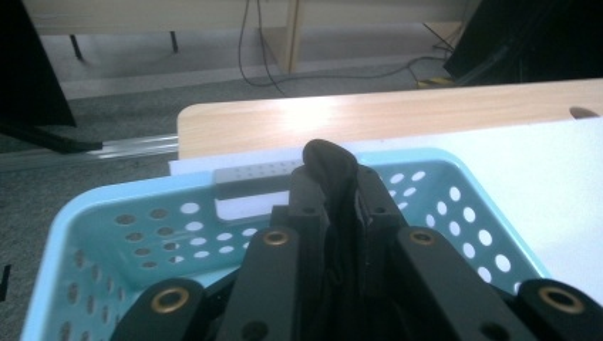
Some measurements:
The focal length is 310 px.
**Question:** closer one? the basket at (107, 219) / the point at (461, 47)
**Answer:** The basket at (107, 219).

**Question:** please estimate depth for the point at (63, 132)
**Answer:** Approx. 105.0 cm.

**Question:** Which is more close to camera, the point at (130, 245) or the point at (43, 166)?
**Answer:** The point at (130, 245).

